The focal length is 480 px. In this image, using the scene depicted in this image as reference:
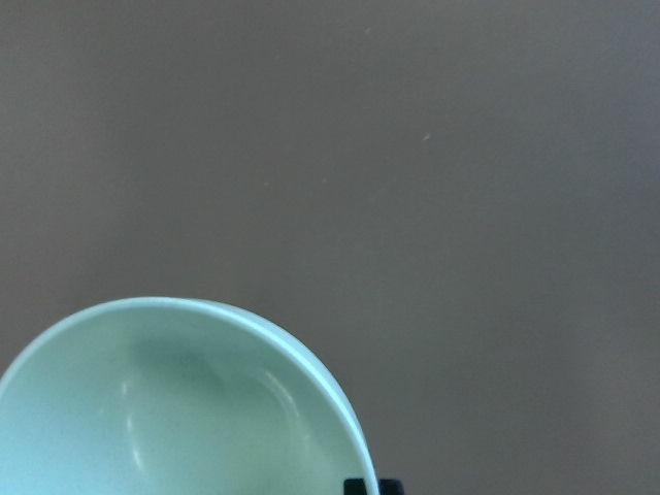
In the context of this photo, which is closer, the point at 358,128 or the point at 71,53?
the point at 358,128

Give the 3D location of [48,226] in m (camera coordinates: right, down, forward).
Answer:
(-0.154, -0.011, 0.260)

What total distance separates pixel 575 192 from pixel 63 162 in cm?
25.3

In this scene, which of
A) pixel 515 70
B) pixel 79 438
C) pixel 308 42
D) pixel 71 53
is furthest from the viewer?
pixel 71 53

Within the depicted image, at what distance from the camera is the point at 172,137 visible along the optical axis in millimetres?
240

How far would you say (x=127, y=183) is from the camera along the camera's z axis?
247 millimetres

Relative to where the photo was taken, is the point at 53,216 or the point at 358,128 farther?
the point at 53,216

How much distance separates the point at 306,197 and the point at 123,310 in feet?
0.30

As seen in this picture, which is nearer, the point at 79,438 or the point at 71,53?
the point at 79,438

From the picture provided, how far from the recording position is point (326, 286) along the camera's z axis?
0.729ft

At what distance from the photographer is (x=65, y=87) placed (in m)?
0.26

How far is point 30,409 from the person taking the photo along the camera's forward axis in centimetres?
17.2

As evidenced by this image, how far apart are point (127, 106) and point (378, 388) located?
0.620 feet

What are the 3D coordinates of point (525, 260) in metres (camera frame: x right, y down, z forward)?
(0.082, 0.006, 0.201)

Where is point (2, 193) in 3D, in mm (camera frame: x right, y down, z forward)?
(-185, -30, 267)

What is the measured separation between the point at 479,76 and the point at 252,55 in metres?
0.11

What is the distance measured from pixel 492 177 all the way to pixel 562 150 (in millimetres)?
29

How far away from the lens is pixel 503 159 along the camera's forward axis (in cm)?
20.2

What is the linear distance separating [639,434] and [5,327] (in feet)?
1.05

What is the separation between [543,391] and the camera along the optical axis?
0.20m

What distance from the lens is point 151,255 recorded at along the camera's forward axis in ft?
0.80

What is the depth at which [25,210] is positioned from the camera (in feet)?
0.86

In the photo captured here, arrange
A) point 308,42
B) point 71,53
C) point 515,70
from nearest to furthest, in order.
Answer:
point 515,70, point 308,42, point 71,53
